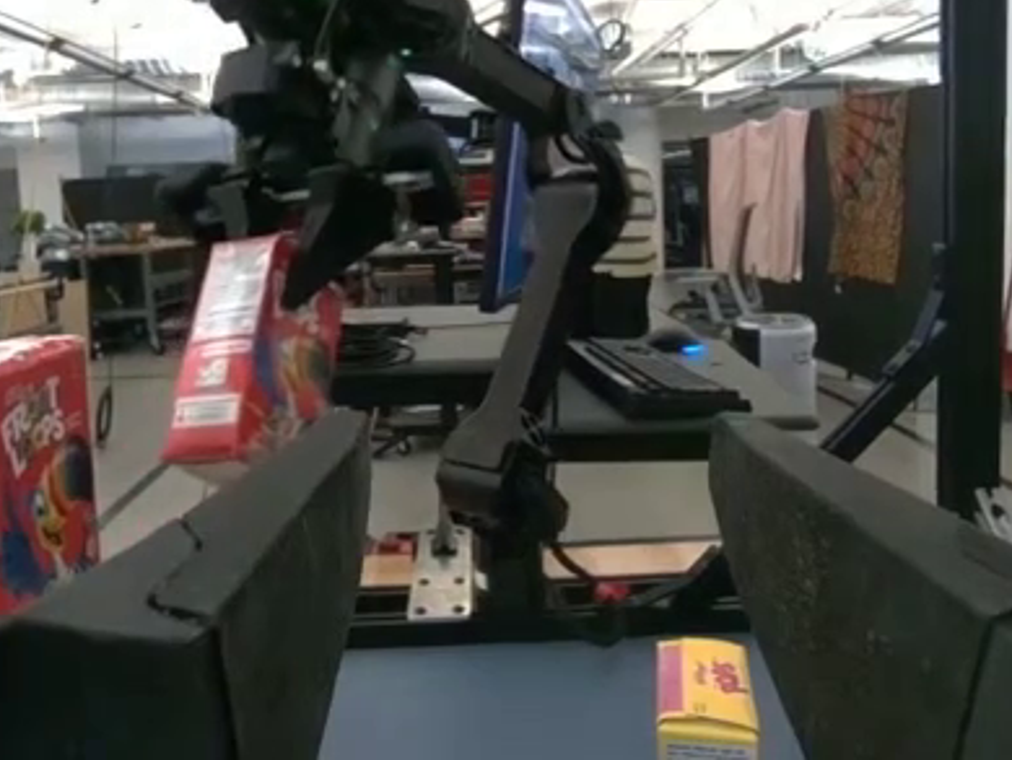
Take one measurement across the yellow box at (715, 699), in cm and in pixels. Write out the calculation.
Physical size ≈ 4.1 cm
Endpoints: (657, 699), (753, 699)
Size in the image = 753 - 657 = 96 px
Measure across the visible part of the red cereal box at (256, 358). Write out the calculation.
Physical size ≈ 7.5 cm
Endpoints: (189, 342), (330, 377)
Size in the image = sqrt((330 - 189)^2 + (377 - 342)^2) = 145 px
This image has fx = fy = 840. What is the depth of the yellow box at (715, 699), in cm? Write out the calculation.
Distance from the camera = focal length * physical size / size in the image = 840 * 4.1 / 96 = 35.9 cm
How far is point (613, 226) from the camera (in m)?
0.703
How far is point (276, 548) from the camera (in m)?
0.070
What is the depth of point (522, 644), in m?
0.647
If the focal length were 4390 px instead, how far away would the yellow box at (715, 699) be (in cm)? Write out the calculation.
Distance from the camera = focal length * physical size / size in the image = 4390 * 4.1 / 96 = 187.5 cm
